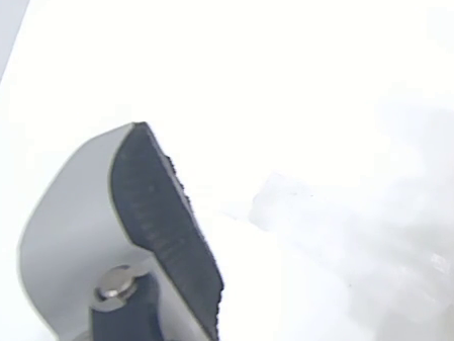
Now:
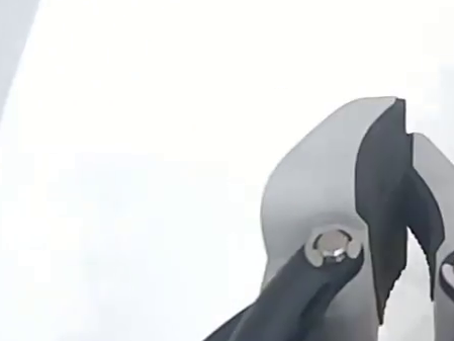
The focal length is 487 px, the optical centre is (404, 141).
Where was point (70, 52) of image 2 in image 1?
[46, 81]
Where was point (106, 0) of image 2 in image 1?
[82, 33]
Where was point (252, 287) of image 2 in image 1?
hidden
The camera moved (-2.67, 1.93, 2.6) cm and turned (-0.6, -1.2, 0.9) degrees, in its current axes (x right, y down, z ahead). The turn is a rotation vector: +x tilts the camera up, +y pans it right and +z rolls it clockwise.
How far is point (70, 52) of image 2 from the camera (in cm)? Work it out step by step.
Same point in image 1: (46, 81)
Lens distortion: too large to triangulate
Estimated depth: about 34.2 cm
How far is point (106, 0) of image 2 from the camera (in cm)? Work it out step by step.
Same point in image 1: (82, 33)
Lens distortion: too large to triangulate
Estimated depth: about 34.7 cm
